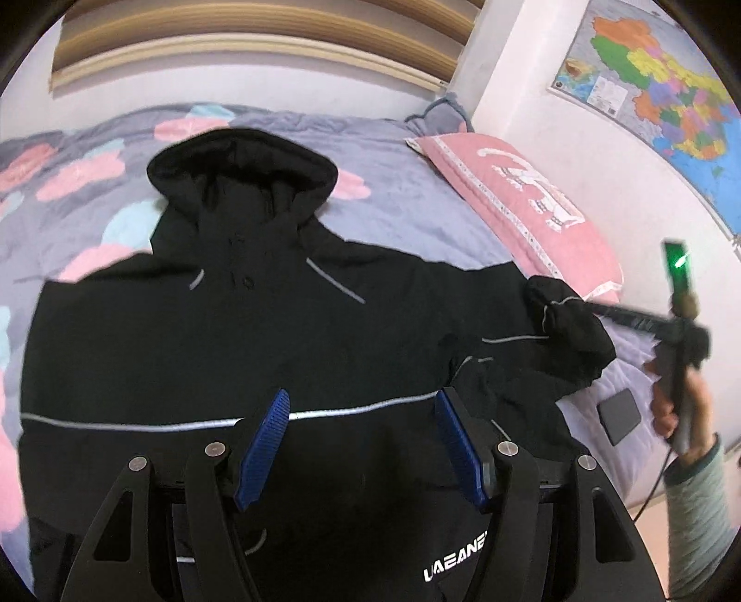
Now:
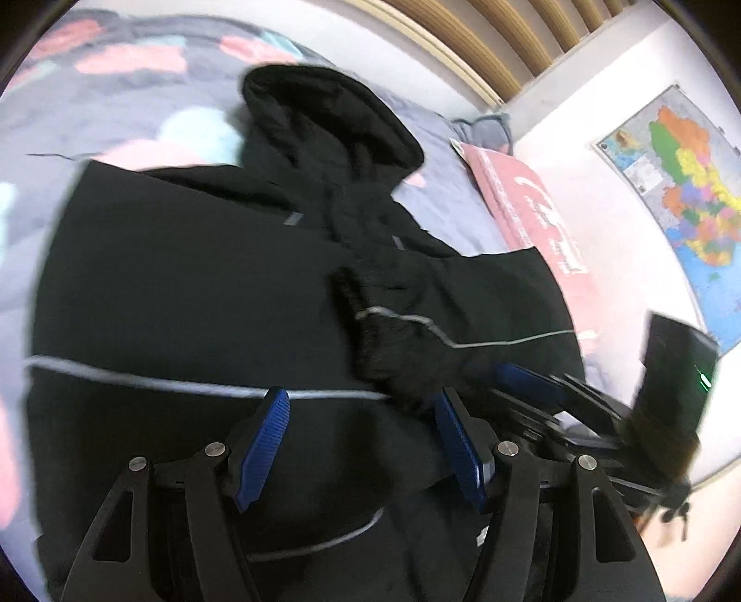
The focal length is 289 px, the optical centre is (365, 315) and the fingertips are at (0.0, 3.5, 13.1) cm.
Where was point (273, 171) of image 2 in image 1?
[181, 242]
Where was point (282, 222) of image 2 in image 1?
[188, 285]
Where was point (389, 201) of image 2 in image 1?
[311, 225]
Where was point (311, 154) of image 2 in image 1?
[217, 214]
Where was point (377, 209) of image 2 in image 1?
[289, 239]
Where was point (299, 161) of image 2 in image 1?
[200, 226]
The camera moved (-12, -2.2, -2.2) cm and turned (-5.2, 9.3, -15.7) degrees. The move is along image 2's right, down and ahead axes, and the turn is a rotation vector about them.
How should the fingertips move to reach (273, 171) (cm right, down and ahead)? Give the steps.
Match in image 1: (181, 242)
Lens distortion: too large to triangulate
Estimated depth ≈ 22.9 cm
Right of the camera ≈ -8.3 cm
Down from the camera ≈ -13.1 cm
Offset = (right, down, depth) − fingertips = (-8.3, -13.1, 22.9) − (0.0, 3.5, 13.1) = (-8.3, -16.6, 9.8) cm
Would the fingertips close on that exact spot? no
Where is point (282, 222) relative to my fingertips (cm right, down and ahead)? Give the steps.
Match in image 1: (188, 285)
Lens distortion: too large to triangulate
Estimated depth ≈ 22.0 cm
Right of the camera ≈ -6.7 cm
Down from the camera ≈ -7.6 cm
Offset = (right, down, depth) − fingertips = (-6.7, -7.6, 22.0) − (0.0, 3.5, 13.1) = (-6.7, -11.1, 8.9) cm
Would the fingertips close on that exact spot? no
